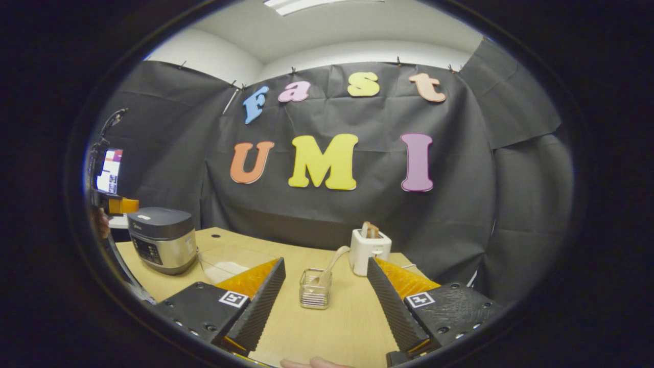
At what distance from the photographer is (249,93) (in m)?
1.109

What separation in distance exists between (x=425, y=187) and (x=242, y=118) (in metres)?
1.351

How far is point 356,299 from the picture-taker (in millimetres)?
385

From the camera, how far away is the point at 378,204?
0.733 metres

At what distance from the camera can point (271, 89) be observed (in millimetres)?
1037

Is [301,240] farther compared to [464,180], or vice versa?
[301,240]

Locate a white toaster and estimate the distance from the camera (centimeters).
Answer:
(368, 250), 51.9 centimeters

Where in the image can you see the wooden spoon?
(331, 263)

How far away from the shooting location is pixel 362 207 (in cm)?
75.4

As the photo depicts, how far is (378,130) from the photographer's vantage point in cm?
74.2

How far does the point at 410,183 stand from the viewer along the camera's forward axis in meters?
0.680

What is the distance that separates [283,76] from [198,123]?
832 mm

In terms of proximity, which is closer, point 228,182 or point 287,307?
point 287,307

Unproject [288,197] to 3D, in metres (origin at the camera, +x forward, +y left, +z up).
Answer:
(0.874, 0.186, 0.014)

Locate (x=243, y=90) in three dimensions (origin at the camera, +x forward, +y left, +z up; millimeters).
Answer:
(1147, 774, 1176)

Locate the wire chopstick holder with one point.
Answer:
(313, 289)

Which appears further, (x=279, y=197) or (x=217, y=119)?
(x=217, y=119)

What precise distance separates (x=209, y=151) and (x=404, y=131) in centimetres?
134.9

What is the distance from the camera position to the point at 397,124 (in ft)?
2.323

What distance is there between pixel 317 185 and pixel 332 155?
191 mm
